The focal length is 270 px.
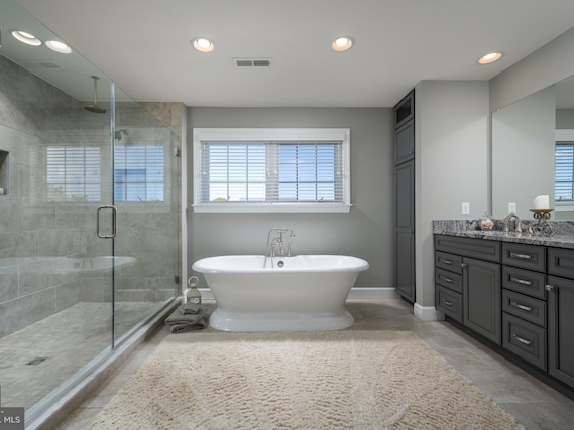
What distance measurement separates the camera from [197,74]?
2579 mm

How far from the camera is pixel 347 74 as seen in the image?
8.62 ft

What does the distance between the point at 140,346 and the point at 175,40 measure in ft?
8.09

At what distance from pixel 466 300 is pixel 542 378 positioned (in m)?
0.66

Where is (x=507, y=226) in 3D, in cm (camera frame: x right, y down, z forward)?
(200, 10, 255)

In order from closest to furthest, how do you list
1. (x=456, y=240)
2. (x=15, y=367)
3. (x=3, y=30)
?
(x=3, y=30), (x=15, y=367), (x=456, y=240)

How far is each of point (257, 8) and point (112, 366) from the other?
2581 millimetres

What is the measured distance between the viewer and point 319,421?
1.39 m

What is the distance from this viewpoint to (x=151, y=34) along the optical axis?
2.00m

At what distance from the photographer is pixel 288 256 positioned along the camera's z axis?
3.29m

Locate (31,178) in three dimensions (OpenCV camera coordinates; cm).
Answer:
(-196, -28, 202)

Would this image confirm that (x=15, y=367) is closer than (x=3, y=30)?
No

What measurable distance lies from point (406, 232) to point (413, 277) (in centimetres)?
50

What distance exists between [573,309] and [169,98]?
3.85m

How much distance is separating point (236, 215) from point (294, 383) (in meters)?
2.11

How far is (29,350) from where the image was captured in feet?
5.54

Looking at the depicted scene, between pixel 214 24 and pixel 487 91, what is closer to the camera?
pixel 214 24

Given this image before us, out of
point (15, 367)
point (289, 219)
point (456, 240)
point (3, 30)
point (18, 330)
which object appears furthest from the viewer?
point (289, 219)

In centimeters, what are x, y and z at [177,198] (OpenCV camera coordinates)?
(-134, -20, 326)

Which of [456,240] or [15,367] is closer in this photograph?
[15,367]

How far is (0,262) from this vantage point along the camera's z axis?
1.80m

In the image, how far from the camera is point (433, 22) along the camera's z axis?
1.94 meters

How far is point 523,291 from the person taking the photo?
1.86 metres
